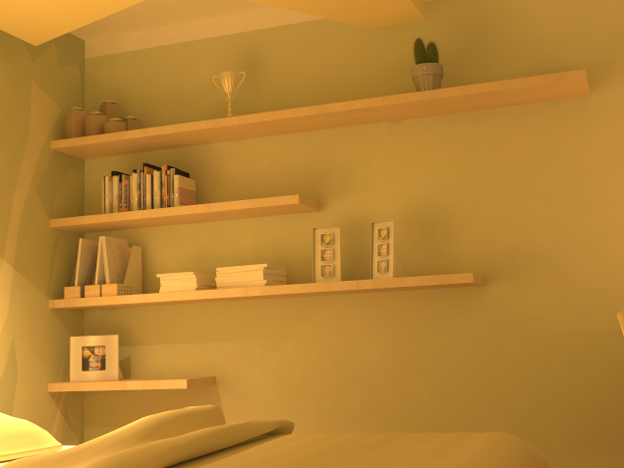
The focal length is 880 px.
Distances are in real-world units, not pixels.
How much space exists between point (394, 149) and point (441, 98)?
439 mm

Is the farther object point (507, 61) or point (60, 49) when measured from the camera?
point (60, 49)

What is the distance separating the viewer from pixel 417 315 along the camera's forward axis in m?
4.03

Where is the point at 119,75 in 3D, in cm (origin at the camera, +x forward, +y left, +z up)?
(471, 103, 85)

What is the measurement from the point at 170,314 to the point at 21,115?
1218mm

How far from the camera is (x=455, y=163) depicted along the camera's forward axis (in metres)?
4.04

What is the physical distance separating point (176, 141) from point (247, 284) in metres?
0.86

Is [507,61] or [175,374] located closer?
[507,61]

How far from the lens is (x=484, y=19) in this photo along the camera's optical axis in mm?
4061

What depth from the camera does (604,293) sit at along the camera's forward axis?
3767mm

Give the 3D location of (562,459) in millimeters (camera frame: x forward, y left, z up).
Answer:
(3762, -1054, -945)

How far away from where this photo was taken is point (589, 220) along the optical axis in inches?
150

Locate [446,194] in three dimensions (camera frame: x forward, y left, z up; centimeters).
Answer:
(404, -62, 18)

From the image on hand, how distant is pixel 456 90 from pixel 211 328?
1.67 meters

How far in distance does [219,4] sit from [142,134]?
762 mm

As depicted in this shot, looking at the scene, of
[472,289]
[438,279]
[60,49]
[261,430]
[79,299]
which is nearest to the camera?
[261,430]

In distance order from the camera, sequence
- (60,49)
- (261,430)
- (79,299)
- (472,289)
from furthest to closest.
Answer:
(60,49) > (79,299) > (472,289) > (261,430)

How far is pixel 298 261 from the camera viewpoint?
426cm

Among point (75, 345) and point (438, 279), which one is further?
point (75, 345)

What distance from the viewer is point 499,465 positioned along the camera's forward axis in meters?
2.24

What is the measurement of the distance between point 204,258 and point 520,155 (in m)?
1.62

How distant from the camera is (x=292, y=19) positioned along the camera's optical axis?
4395mm

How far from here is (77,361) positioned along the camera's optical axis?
4336mm
